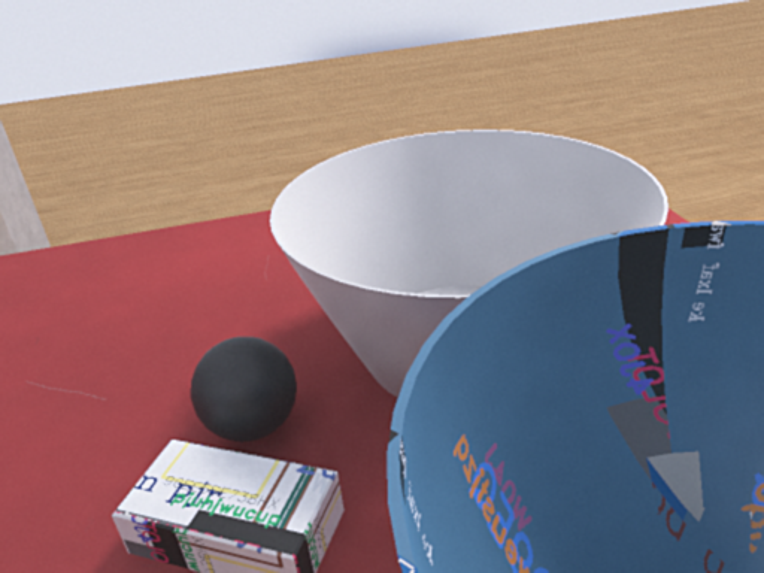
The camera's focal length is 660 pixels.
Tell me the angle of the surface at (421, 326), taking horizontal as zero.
~69 deg

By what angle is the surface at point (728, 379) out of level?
~64 deg

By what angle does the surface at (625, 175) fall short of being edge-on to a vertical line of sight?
~19 deg

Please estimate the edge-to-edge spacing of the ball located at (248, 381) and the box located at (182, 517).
~0.01m

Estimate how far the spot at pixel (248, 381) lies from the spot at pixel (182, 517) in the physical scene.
~0.05m

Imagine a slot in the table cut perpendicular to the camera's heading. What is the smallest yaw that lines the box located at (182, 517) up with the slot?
~18 deg

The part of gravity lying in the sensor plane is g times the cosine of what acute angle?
~31 deg

